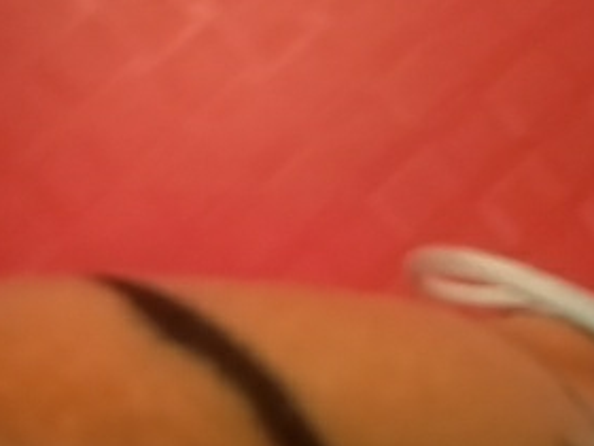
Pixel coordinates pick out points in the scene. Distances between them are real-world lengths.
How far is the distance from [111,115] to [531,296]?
0.047m

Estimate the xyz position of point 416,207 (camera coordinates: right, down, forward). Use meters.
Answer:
(0.012, -0.002, 0.072)

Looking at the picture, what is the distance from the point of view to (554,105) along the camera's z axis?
74 millimetres

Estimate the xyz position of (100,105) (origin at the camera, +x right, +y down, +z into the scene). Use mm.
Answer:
(-19, -12, 72)

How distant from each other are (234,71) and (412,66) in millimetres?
18

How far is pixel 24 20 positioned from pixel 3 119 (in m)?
0.010

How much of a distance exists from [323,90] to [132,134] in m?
0.020

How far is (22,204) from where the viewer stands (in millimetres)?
72

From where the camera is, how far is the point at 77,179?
0.072m

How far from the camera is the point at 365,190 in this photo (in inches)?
2.85

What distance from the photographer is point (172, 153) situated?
0.237 feet

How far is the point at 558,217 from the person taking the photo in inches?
2.86

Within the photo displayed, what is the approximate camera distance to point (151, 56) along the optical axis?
73 mm

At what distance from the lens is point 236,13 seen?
0.073 meters

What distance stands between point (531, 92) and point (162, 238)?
4.1 cm

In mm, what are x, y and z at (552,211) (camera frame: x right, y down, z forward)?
(27, -1, 73)

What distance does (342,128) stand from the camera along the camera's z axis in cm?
7.3
